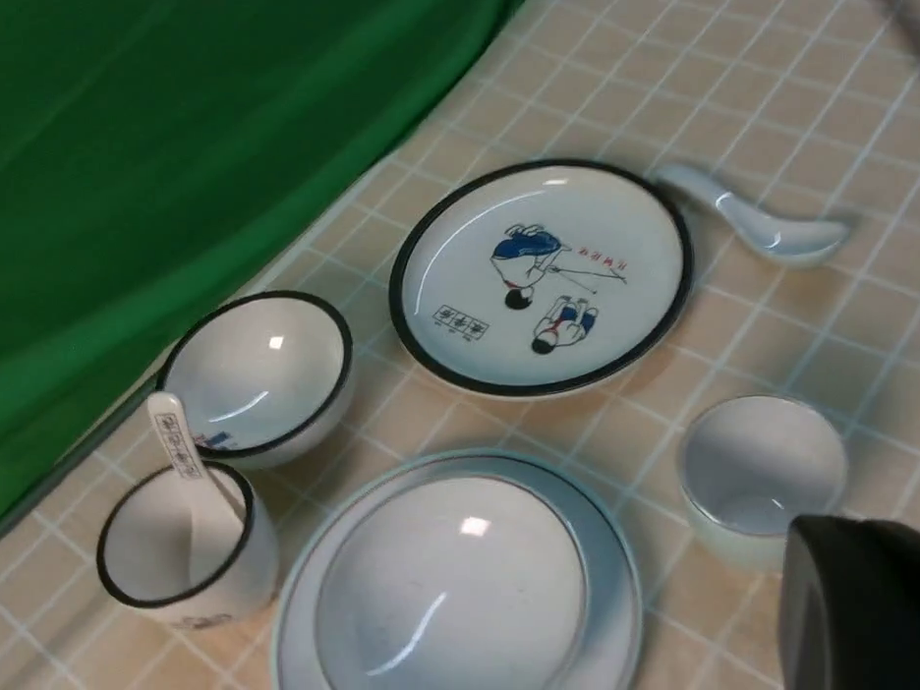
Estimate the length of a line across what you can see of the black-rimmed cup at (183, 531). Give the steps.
True size ~ 7.7 cm
Opposite edges: (173, 470), (199, 628)
Size in pixels = sqrt((199 - 173)**2 + (628 - 470)**2) = 160 px
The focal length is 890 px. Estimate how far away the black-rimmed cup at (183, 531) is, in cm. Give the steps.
Distance from the camera = focal length * true size / size in pixels = 890 * 7.7 / 160 = 42.8 cm
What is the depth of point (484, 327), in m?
0.546
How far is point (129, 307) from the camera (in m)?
0.556
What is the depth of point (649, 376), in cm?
51.2
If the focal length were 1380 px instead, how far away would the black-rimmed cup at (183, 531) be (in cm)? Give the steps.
Distance from the camera = focal length * true size / size in pixels = 1380 * 7.7 / 160 = 66.4 cm
